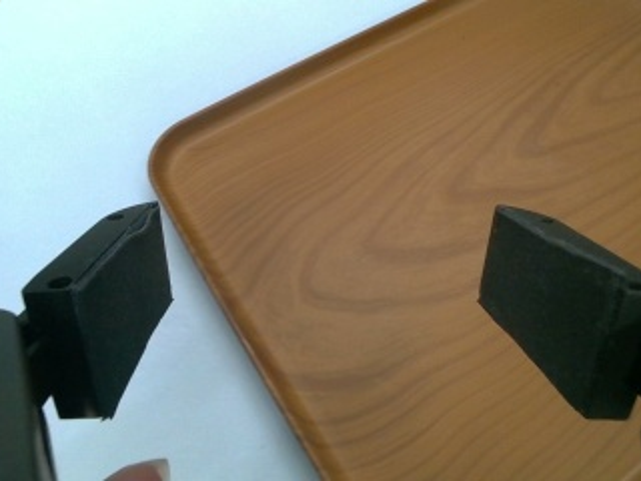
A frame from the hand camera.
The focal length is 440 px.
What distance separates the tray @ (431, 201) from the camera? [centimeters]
Roughly 22.9cm.
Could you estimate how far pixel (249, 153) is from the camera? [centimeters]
The camera is 24.8cm from pixel (249, 153).
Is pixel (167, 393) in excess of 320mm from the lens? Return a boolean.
false
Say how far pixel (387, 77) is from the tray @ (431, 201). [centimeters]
I get 9.5cm.
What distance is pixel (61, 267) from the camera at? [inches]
Close to 2.9in.
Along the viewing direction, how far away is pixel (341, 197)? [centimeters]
23.2cm, roughly.
